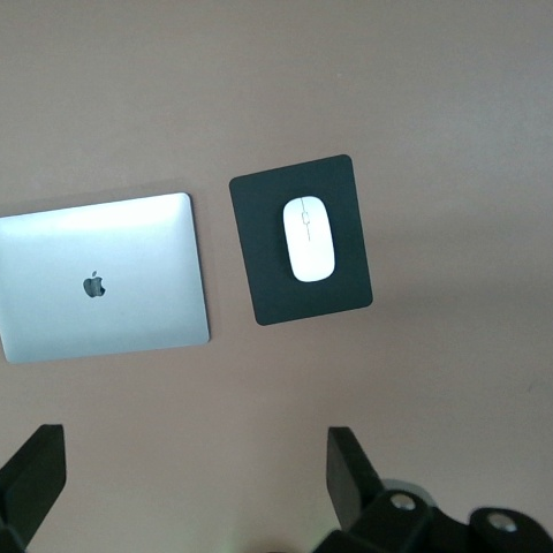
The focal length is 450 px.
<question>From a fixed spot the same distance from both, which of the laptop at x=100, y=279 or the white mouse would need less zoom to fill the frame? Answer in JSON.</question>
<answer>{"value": "the laptop"}</answer>
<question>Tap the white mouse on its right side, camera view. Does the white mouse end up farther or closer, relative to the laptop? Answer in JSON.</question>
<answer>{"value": "closer"}</answer>
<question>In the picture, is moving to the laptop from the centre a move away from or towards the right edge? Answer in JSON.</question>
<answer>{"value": "away from"}</answer>
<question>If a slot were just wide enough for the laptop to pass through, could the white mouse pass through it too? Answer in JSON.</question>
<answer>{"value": "yes"}</answer>
